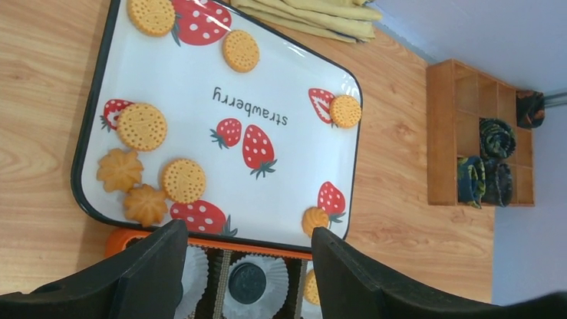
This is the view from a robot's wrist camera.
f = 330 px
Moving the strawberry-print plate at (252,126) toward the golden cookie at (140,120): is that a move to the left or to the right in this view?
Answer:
left
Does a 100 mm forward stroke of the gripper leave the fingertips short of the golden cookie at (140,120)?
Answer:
yes
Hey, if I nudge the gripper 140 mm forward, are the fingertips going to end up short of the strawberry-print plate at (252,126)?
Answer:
yes
